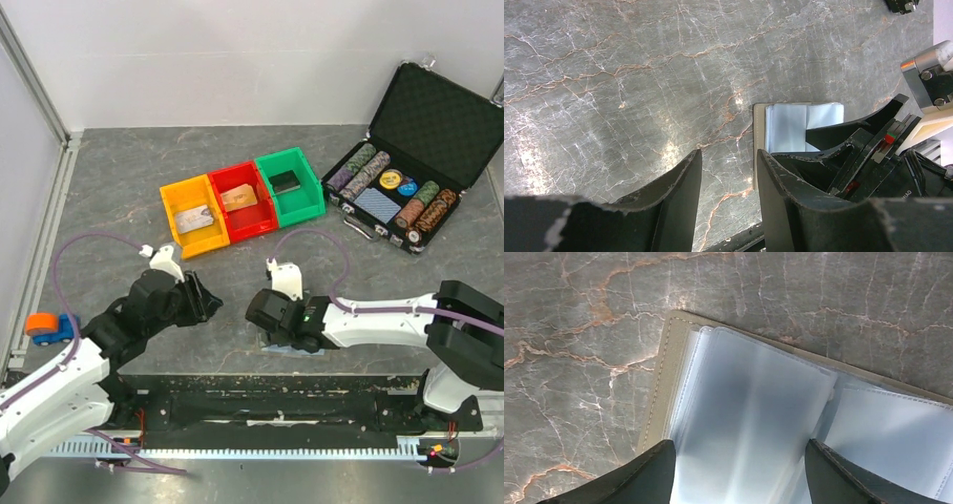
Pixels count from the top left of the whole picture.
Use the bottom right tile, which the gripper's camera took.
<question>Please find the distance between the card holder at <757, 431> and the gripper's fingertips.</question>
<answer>Roughly 0.4 inches</answer>
